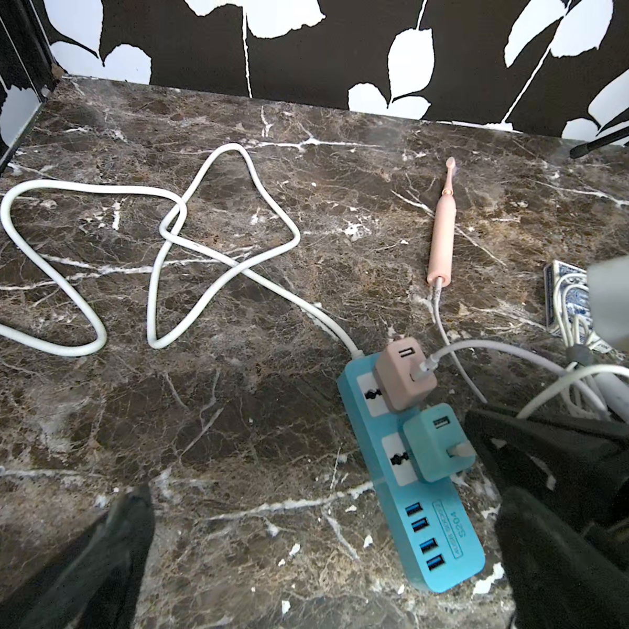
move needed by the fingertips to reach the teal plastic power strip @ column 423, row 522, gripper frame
7.4 centimetres to the right / 15.1 centimetres down / 9.4 centimetres forward
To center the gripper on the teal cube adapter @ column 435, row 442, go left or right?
Right
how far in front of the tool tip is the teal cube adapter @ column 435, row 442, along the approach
10.7 centimetres
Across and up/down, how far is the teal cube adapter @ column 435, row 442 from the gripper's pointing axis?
7.8 centimetres to the right / 9.3 centimetres down
